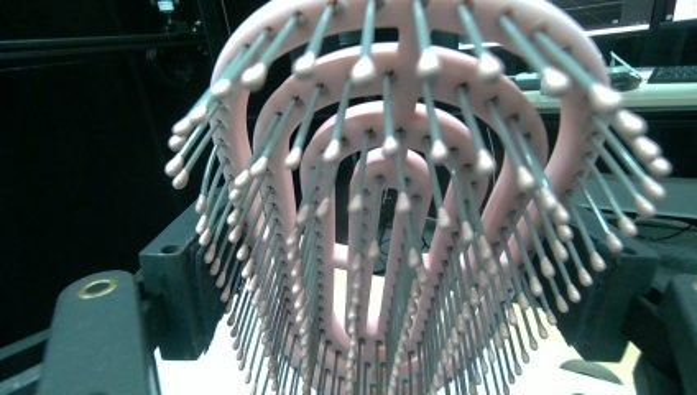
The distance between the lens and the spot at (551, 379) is 29.9 cm.
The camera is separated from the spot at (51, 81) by 91.9 cm.
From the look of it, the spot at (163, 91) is 123.2 cm from the camera.
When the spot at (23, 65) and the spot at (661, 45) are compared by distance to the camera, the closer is the spot at (23, 65).
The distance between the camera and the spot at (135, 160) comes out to 118.0 cm.
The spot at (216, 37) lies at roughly 122.6 cm from the camera.
